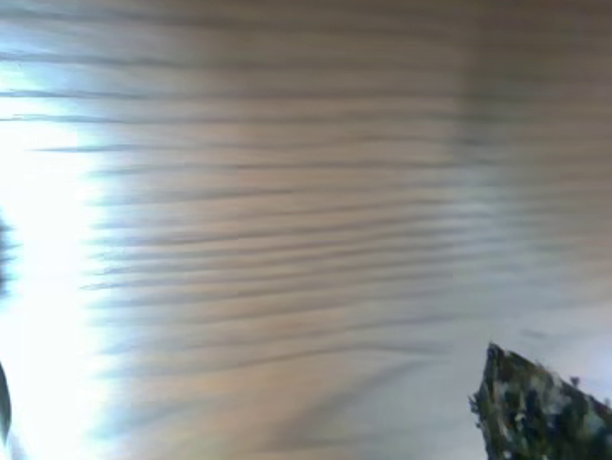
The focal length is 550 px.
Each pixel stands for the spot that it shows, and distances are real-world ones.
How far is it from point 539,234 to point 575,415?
0.298 feet

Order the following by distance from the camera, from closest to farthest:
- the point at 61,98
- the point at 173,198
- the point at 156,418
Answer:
the point at 61,98
the point at 173,198
the point at 156,418

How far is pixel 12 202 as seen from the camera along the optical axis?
0.087 metres

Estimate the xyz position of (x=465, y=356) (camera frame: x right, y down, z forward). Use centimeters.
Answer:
(5.4, 4.4, 19.8)

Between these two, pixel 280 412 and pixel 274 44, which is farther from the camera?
pixel 280 412

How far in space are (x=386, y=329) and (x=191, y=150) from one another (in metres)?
0.092

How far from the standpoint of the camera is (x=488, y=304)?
18.0cm

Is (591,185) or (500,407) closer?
(500,407)

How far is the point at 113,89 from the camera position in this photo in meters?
0.082

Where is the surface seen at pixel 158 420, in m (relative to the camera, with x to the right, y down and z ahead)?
(-0.041, 0.053, 0.148)

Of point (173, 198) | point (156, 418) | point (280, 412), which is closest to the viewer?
point (173, 198)

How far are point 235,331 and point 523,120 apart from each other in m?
0.084

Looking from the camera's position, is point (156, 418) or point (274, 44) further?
point (156, 418)

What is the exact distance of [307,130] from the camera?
0.343 ft

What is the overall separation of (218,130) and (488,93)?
0.059 meters

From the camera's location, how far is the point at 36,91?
7.7 centimetres

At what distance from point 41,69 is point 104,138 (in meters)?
0.015

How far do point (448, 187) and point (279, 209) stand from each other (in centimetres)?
4.4

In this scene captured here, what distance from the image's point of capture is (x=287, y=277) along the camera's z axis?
0.429ft

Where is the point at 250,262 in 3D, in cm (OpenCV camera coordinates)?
(-1.3, 0.7, 12.2)

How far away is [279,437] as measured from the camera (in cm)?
18.3

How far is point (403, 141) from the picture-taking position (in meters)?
0.118

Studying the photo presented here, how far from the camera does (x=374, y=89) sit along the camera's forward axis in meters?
0.105
